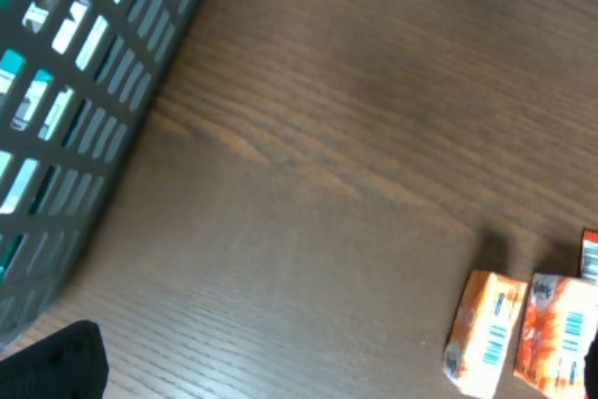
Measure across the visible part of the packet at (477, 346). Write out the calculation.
Actual size ≈ 7.5 cm
Edges: (463, 393), (499, 274)
Size in the image = √((499 - 463)² + (393 - 274)²) = 124 px
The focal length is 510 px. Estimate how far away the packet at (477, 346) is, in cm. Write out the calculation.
Distance = focal length · actual size / size in the image = 510 · 7.5 / 124 = 30.8 cm
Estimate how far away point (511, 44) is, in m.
0.392
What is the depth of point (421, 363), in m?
0.356
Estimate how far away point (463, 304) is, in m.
0.350
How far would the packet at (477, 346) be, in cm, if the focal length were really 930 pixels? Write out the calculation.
Distance = focal length · actual size / size in the image = 930 · 7.5 / 124 = 56.2 cm
